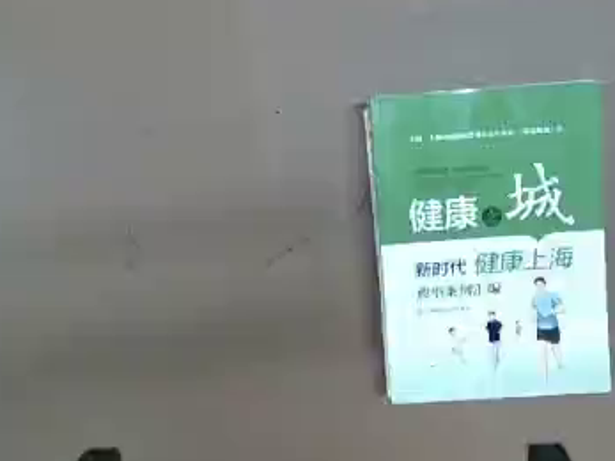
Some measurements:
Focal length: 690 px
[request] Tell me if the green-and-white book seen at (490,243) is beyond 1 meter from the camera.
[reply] No.
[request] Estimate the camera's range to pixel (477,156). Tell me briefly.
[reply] Around 0.505 meters.
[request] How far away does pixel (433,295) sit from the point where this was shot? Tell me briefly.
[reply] Roughly 0.524 meters from the viewpoint.
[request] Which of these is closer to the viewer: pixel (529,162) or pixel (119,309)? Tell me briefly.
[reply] Pixel (529,162), by the look of it.
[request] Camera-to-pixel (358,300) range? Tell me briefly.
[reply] 0.570 meters or so.
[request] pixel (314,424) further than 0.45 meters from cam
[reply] Yes.
